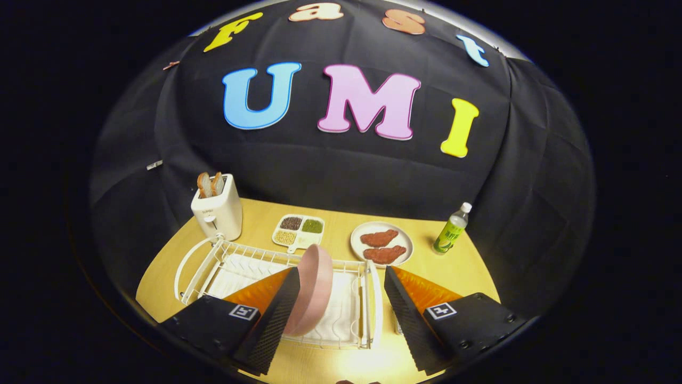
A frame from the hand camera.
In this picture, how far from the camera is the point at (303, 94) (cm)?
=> The depth is 47.9 cm.
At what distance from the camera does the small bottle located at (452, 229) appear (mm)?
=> Somewhere near 437 mm.
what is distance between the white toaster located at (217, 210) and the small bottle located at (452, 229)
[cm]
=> Best guess: 66.2 cm.
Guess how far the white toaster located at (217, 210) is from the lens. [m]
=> About 0.376 m.
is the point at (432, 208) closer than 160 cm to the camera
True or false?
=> True.
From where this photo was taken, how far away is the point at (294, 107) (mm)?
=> The depth is 506 mm.
